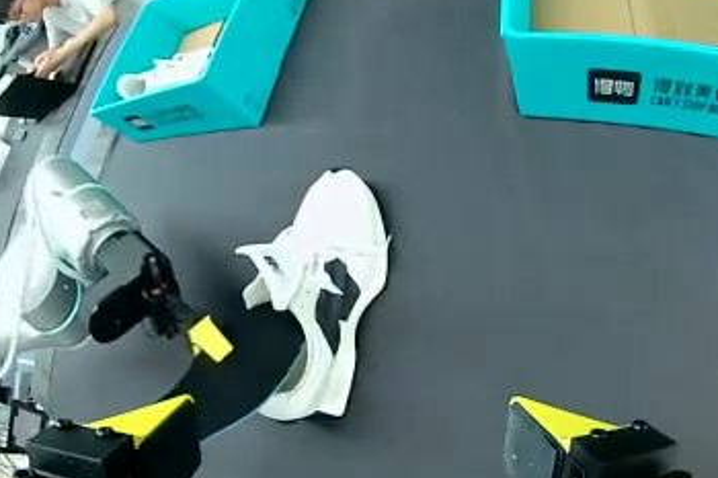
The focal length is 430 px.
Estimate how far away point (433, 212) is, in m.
0.48
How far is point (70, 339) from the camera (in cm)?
47.3
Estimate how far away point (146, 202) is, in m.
0.75
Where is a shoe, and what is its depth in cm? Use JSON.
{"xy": [325, 267], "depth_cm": 44.0}
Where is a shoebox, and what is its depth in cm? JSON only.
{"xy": [243, 9], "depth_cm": 57.8}
